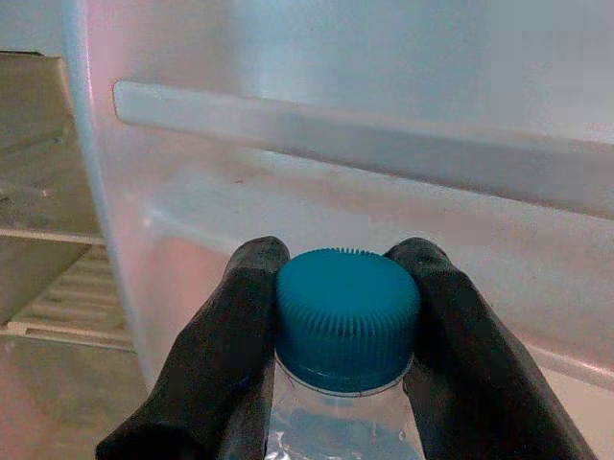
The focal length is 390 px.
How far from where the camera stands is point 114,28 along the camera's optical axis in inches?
5.51

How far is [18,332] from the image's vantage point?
0.55m

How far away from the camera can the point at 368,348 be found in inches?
2.59

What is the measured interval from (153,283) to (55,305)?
503 mm

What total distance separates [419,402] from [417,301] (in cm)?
2.0

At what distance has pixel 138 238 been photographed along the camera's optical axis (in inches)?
6.69

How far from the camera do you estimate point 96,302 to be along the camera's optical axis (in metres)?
0.58

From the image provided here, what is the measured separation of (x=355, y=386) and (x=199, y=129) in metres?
0.10

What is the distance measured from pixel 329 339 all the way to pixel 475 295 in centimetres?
2.7

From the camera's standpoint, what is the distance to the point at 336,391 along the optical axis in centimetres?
7.0

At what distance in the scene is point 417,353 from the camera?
7.3 centimetres

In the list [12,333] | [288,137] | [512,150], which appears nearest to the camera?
[512,150]

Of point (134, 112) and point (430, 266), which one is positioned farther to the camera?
point (134, 112)

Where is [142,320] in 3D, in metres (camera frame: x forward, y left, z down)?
(0.182, 0.078, 0.044)

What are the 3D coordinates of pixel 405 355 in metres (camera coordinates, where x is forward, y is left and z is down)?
(0.071, -0.018, 0.023)

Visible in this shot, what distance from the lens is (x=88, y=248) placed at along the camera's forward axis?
711 mm

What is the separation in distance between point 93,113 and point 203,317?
0.371ft

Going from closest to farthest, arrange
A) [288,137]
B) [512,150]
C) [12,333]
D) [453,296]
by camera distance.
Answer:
[453,296] < [512,150] < [288,137] < [12,333]

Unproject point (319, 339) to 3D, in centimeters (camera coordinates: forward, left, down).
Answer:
(6.6, -0.2, 1.9)

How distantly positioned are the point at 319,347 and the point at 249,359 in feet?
0.05

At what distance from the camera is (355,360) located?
6.7cm

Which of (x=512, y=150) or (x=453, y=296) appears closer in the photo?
(x=453, y=296)

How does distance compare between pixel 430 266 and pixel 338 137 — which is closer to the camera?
pixel 430 266
